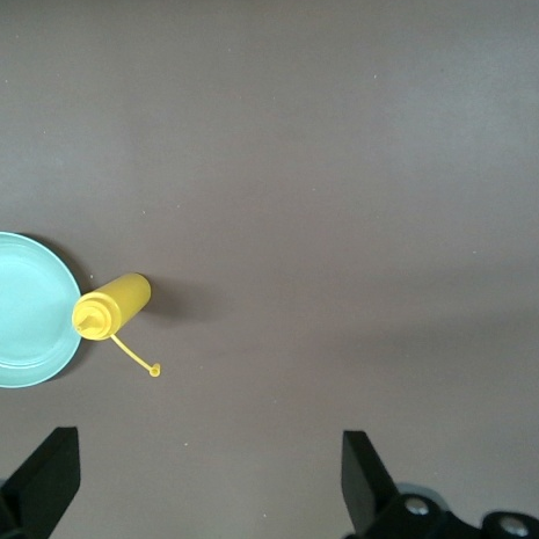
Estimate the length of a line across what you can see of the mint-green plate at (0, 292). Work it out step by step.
Actual span ≈ 19.7 cm
Edges: (1, 232), (1, 386)
Apparent span = 386 − 232 = 154 px
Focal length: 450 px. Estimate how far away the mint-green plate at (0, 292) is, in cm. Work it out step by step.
Depth = focal length × actual span ÷ apparent span = 450 × 19.7 ÷ 154 = 57.6 cm
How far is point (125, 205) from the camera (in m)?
0.548
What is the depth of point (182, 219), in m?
0.549
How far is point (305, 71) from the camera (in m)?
0.518
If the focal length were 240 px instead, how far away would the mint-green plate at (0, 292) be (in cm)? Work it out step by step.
Depth = focal length × actual span ÷ apparent span = 240 × 19.7 ÷ 154 = 30.7 cm
